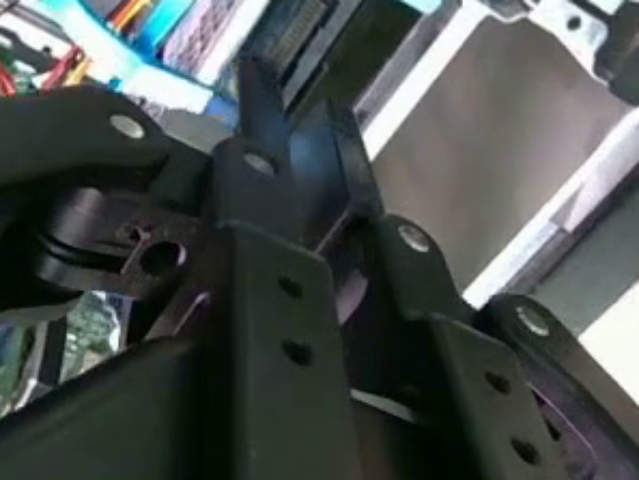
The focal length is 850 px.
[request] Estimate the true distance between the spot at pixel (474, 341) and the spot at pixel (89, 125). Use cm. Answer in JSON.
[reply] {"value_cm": 5.4}
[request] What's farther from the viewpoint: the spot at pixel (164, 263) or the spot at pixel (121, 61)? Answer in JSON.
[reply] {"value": "spot at pixel (121, 61)"}
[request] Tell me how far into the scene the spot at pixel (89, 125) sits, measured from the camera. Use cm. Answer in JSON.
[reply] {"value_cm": 10.5}
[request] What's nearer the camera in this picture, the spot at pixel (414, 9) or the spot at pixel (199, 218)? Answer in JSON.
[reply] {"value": "spot at pixel (199, 218)"}
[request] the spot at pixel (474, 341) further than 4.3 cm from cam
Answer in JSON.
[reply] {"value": true}
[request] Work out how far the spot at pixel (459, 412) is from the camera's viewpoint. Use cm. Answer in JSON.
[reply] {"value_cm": 9.2}
